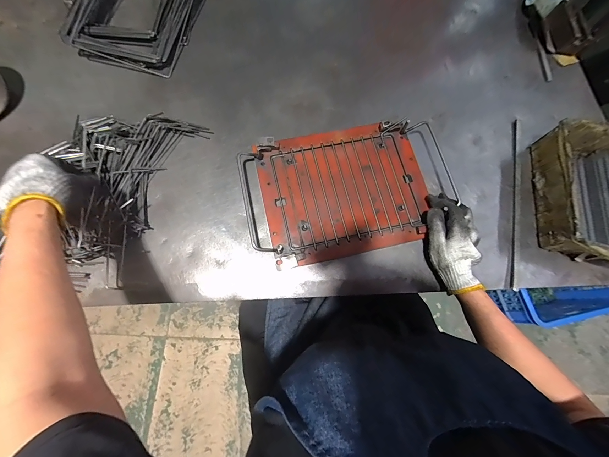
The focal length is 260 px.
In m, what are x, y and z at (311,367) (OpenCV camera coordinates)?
(0.007, 0.138, 0.262)

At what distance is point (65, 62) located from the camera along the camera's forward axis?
558mm

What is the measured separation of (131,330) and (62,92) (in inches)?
35.01

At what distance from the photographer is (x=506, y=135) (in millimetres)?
556

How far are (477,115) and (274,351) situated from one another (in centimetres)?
63.6

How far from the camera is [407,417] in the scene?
20.2 centimetres

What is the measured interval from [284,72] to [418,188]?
1.234 feet

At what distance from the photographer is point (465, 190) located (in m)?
0.506

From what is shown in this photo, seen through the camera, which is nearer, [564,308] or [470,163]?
[470,163]

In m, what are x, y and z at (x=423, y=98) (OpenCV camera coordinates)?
(0.247, -0.271, 0.546)

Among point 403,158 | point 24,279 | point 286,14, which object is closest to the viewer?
point 24,279

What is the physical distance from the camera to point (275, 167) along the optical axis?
493mm

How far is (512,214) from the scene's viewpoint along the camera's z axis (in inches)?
19.61

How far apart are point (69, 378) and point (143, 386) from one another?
1.006 meters

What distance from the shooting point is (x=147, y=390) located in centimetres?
99.4

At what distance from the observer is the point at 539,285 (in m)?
0.469

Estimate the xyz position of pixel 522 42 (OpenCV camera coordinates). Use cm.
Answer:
(54.0, -46.0, 65.0)

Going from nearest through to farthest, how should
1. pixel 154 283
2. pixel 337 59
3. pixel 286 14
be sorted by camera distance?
pixel 154 283 < pixel 337 59 < pixel 286 14

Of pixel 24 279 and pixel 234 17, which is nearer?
pixel 24 279

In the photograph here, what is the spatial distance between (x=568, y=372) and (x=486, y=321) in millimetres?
1153

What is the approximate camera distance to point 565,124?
47.1 centimetres

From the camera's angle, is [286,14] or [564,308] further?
[564,308]

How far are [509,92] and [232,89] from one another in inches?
24.03
